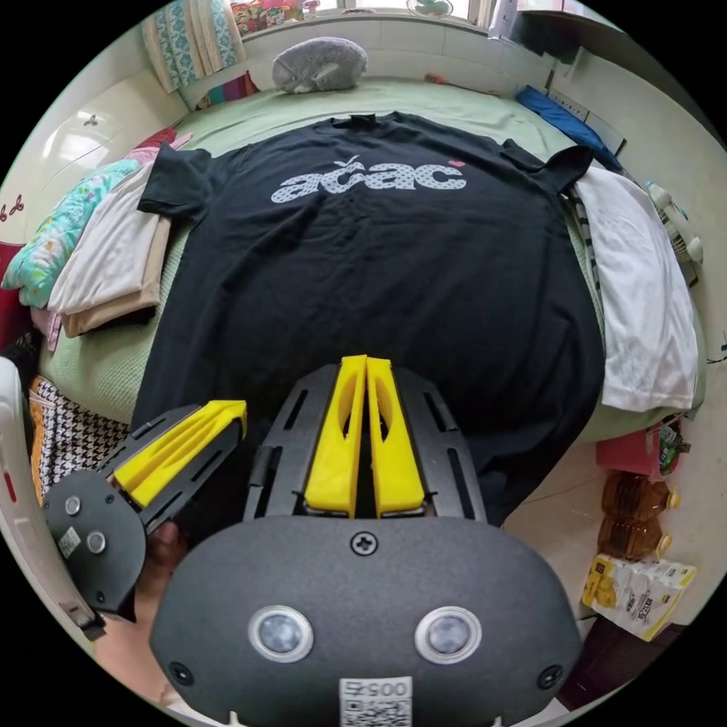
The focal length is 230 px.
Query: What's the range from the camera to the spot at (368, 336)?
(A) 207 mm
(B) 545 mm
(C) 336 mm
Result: (A) 207 mm
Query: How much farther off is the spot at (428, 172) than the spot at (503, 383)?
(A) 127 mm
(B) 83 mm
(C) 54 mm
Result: (B) 83 mm
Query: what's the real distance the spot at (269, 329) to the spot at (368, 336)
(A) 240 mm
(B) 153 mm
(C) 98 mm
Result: (C) 98 mm
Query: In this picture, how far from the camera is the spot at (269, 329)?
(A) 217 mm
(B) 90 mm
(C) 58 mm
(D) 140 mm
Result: (A) 217 mm
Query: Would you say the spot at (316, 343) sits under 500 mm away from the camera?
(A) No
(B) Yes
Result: (B) Yes
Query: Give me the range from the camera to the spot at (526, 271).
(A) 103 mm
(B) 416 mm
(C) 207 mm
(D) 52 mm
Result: (C) 207 mm
